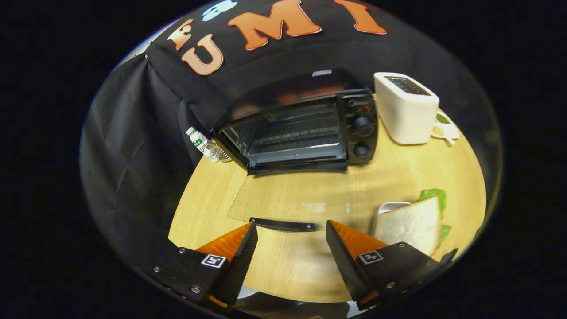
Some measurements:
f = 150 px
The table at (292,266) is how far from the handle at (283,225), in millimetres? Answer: Somewhere around 103 mm.
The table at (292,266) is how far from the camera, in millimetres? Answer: The camera is 217 mm from the table at (292,266).
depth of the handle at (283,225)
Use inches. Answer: The depth is 9.9 in.
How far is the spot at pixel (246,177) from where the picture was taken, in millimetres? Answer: Somewhere near 420 mm.
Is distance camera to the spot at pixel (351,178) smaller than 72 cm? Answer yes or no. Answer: Yes
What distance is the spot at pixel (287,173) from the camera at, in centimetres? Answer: 37.0 cm from the camera.
